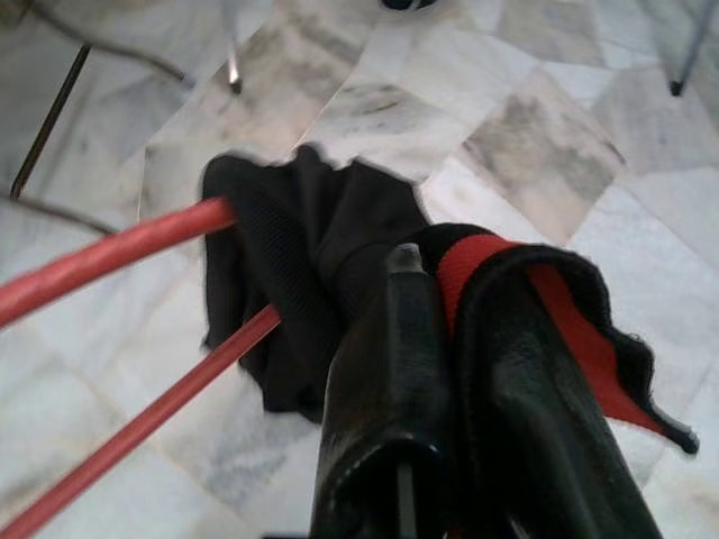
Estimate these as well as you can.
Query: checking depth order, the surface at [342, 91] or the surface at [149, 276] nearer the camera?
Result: I'd say the surface at [149, 276].
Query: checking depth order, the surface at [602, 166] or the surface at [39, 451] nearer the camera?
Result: I'd say the surface at [39, 451].
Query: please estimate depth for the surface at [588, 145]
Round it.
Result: 102 cm, roughly.
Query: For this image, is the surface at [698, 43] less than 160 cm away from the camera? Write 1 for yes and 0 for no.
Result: 1
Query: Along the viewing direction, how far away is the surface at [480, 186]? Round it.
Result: Depth: 97 cm.
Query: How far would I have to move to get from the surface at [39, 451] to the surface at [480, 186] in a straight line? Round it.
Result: roughly 96 cm
